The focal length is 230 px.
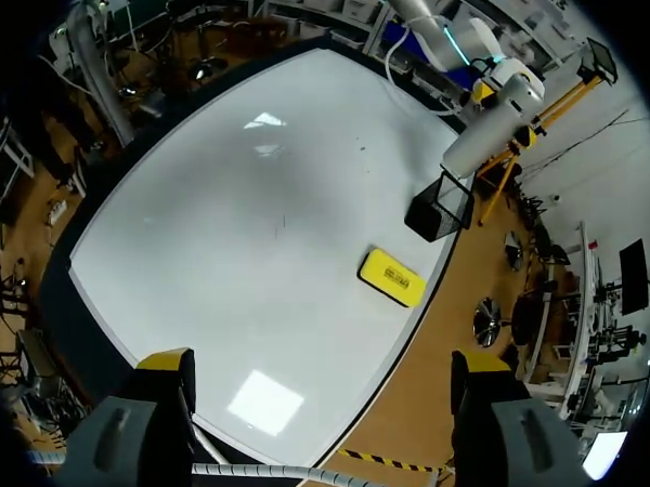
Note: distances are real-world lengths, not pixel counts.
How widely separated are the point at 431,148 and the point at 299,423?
621 mm

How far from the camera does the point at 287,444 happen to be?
0.25m

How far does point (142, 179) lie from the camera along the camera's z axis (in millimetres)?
309

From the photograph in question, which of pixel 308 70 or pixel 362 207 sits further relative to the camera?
pixel 308 70

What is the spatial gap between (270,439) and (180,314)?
0.777ft

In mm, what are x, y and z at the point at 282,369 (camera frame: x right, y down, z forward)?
(-61, 178, 285)

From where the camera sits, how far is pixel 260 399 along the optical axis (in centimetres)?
26.4

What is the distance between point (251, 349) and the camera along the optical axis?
0.934ft

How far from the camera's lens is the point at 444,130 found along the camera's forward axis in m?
0.52

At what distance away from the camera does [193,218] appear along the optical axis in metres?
0.32

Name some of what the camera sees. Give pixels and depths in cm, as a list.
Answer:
- eraser (390,278): 33.4 cm

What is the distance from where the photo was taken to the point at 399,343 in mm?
334

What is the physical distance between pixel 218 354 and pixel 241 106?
46.3cm

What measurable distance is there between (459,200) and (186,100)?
0.61 metres

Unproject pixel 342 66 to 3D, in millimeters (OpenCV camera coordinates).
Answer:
(52, -509, 509)

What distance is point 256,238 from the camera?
330mm

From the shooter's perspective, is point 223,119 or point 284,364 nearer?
point 284,364

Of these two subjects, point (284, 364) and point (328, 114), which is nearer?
point (284, 364)
